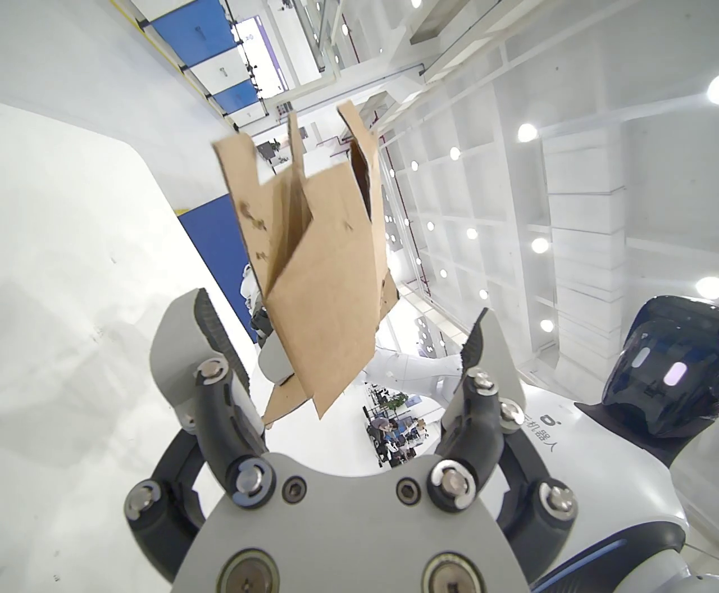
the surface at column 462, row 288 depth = 653 centimetres
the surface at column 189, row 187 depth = 261 centimetres
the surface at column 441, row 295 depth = 761 centimetres
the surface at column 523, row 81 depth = 288 centimetres
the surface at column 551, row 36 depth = 231 centimetres
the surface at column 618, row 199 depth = 256 centimetres
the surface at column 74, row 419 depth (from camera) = 25 centimetres
